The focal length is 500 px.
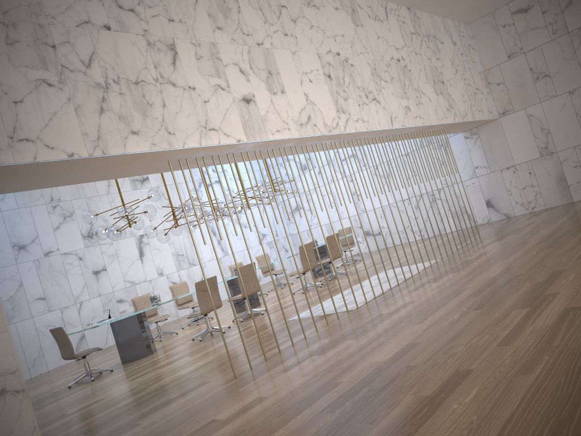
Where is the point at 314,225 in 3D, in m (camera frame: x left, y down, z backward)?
(-0.82, 0.24, -17.18)

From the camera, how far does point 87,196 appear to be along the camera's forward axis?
42.3 ft

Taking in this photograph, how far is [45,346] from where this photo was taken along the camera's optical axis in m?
11.3

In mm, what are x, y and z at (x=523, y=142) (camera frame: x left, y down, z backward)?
(-5760, -1869, -12414)

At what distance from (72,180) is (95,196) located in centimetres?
836

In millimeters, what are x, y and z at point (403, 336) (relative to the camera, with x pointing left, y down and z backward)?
(-1115, 1171, -4982)

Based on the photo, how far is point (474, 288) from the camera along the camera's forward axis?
6125mm

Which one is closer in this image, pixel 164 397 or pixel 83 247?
pixel 164 397

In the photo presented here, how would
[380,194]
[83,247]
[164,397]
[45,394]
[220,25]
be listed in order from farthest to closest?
[380,194] → [83,247] → [45,394] → [220,25] → [164,397]

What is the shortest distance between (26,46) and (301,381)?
12.4ft

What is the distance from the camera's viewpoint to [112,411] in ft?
18.6

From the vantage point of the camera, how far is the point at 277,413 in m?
3.92

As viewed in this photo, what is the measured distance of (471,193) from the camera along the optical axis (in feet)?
44.3

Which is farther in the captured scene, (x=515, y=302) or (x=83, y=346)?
(x=83, y=346)

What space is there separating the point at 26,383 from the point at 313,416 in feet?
29.4

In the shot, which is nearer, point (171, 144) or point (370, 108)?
point (171, 144)

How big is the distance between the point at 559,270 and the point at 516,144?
25.4 ft

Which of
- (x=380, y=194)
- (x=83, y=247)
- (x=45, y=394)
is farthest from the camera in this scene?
(x=380, y=194)

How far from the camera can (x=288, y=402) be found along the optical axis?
4.09 metres

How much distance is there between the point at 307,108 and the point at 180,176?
8.89 m

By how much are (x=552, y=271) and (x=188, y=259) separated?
10.7 m

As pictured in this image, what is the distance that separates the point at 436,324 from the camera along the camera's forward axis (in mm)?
5033

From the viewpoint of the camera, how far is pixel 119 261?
42.9ft
